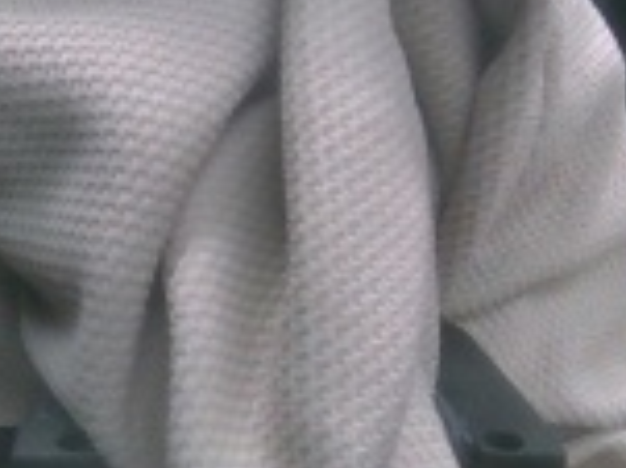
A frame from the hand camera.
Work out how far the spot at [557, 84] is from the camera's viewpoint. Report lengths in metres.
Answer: about 0.097 metres
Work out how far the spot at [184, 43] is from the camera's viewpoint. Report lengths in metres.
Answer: about 0.080 metres
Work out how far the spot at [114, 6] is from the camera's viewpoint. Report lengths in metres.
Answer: about 0.080 metres
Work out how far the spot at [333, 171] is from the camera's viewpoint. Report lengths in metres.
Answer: about 0.080 metres
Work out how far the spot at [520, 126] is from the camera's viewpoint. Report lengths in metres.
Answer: about 0.095 metres
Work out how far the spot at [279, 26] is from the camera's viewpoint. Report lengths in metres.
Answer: about 0.086 metres
